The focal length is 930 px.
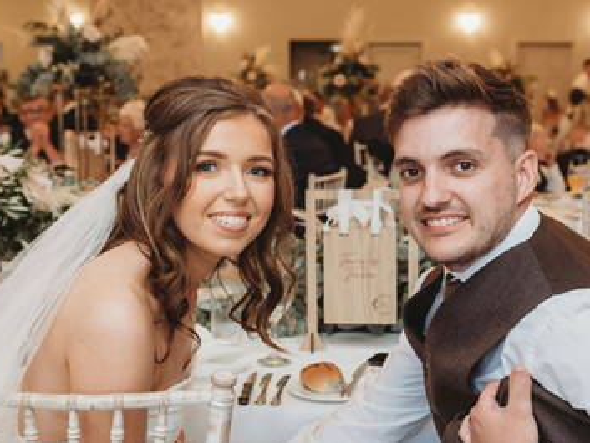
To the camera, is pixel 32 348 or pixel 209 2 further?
pixel 209 2

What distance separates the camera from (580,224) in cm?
448

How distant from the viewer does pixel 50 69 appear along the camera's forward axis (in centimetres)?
496

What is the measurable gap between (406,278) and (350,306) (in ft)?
0.88

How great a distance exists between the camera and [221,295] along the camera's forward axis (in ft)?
7.73

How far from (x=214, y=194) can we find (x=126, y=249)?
18cm

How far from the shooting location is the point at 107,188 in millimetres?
1755

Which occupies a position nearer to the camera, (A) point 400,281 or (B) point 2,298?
(B) point 2,298

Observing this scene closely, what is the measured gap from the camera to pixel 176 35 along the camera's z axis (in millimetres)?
12731

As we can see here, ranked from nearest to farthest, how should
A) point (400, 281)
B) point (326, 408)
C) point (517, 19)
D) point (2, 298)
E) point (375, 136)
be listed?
1. point (2, 298)
2. point (326, 408)
3. point (400, 281)
4. point (375, 136)
5. point (517, 19)

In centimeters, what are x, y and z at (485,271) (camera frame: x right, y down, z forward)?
(28, 8, 138)

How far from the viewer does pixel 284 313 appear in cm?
239

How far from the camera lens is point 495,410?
1.24 metres

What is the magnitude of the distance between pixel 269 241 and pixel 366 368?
441mm

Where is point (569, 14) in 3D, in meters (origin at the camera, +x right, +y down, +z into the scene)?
(3.65, -2.75, 12.42)

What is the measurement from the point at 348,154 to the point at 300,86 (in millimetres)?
5048

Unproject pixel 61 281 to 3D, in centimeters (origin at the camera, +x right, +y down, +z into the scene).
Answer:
(-40, 10, 158)

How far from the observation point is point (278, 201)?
1.81 meters

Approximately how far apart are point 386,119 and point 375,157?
6.04 metres

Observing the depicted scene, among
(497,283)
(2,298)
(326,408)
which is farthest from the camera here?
(326,408)

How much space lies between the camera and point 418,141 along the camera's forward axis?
1429 mm

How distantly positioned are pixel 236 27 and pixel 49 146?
21.2 feet

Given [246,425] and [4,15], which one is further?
[4,15]
